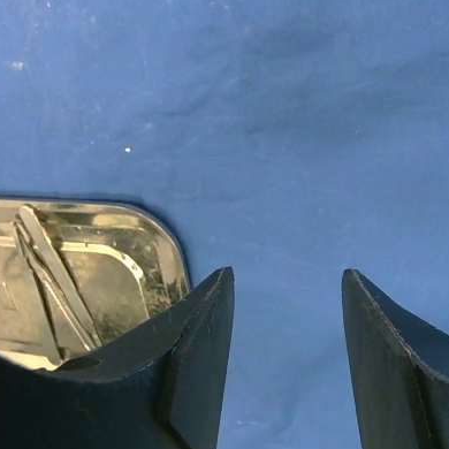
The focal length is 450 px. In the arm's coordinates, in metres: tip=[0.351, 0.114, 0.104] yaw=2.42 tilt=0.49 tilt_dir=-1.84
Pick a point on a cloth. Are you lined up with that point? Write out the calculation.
Cloth: pixel (418, 114)
Where the gripper would land: (327, 187)
Offset right in the picture ≈ 0.040 m
Offset up in the picture ≈ 0.038 m
Picture right, in the arm's axes = (cos(yaw), sin(yaw)) = (cos(2.42), sin(2.42)) = (-0.751, 0.661)
Picture up, in the arm's axes = (-sin(yaw), cos(yaw)) = (-0.661, -0.751)
Move = offset right · picture right + offset up · picture up = 0.040 · (-0.751, 0.661) + 0.038 · (-0.661, -0.751) = (-0.055, -0.002) m
New position = tip + move = (0.351, 0.114) + (-0.055, -0.002) = (0.296, 0.112) m
Length of the move = √((-0.055)² + (-0.002)²) = 0.055 m
Lined up (within 0.02 m)? 0.055 ≥ 0.02, so no
